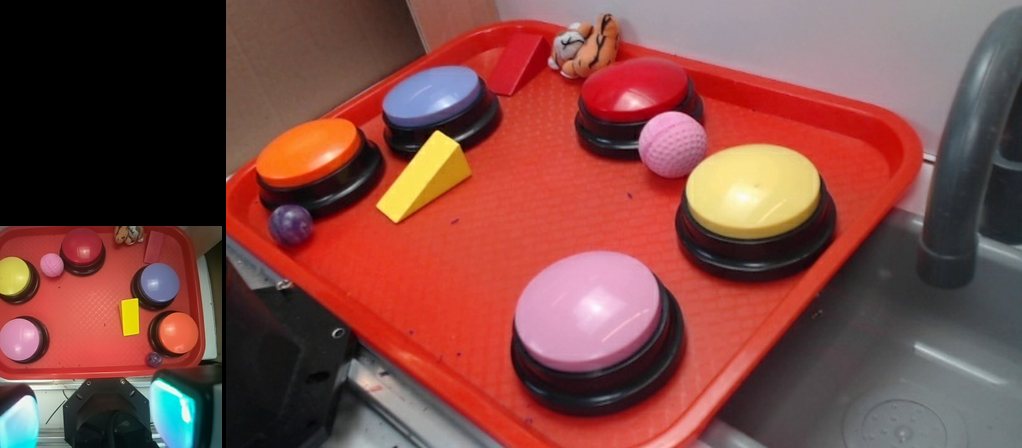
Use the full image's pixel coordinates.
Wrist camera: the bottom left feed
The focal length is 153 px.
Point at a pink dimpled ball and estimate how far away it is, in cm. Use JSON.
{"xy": [51, 265], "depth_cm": 25.9}
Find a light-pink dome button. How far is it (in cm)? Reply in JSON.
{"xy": [21, 339], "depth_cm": 24.3}
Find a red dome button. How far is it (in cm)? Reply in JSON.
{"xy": [82, 248], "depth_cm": 25.8}
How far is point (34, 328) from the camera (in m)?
0.248
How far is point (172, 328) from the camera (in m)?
0.257
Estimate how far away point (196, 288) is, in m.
0.286
